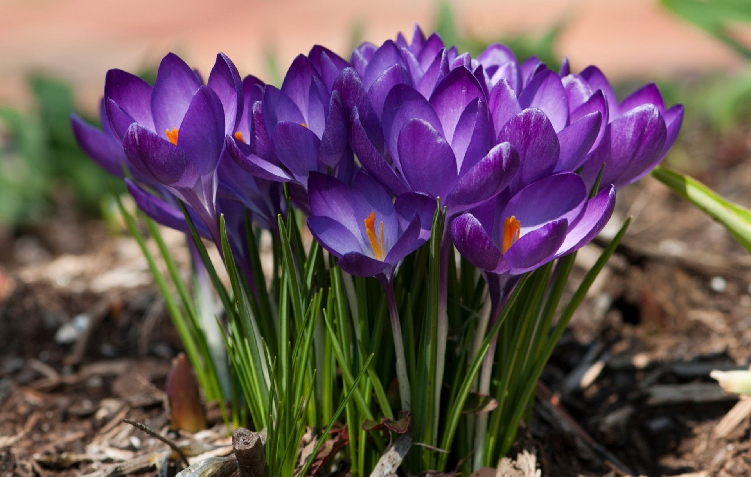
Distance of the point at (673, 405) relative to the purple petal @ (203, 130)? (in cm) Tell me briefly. Around 25.1 cm.
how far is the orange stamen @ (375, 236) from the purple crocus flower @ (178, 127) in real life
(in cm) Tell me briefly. roughly 7.2 cm
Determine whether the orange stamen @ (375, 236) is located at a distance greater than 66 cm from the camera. No
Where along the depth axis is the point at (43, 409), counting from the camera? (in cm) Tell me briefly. Roughly 43.3 cm.
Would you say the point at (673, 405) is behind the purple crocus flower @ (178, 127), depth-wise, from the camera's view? Yes
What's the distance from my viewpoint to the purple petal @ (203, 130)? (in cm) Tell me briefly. 28.8 cm or so.
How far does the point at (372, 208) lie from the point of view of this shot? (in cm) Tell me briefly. Estimated at 29.4 cm.
